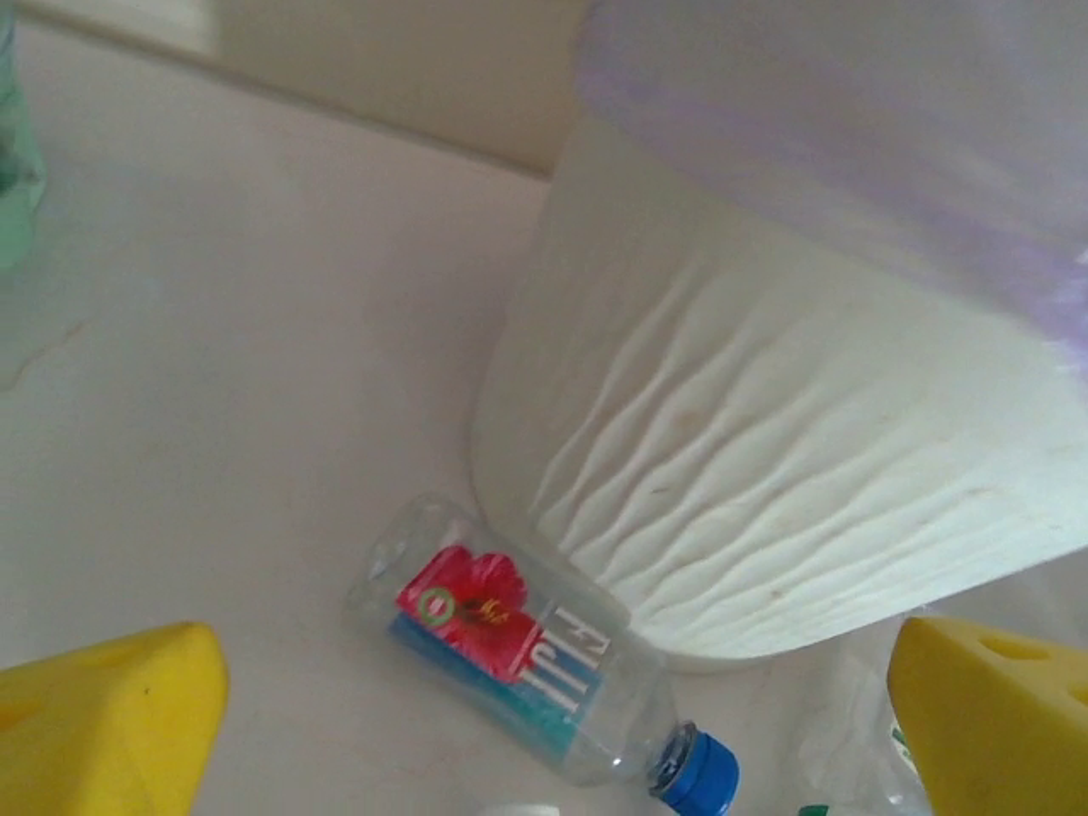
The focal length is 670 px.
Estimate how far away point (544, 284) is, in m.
0.239
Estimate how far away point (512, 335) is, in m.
0.275
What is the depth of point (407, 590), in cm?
23.8
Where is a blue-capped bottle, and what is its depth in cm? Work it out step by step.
Location: (522, 636)
Opposite edges: (510, 732), (608, 603)
Size in pixels = sqrt((608 - 510)^2 + (732 - 603)^2) = 162 px
Actual size ≈ 6.0 cm
Depth = focal length * actual size / size in pixels = 670 * 6.0 / 162 = 24.8 cm
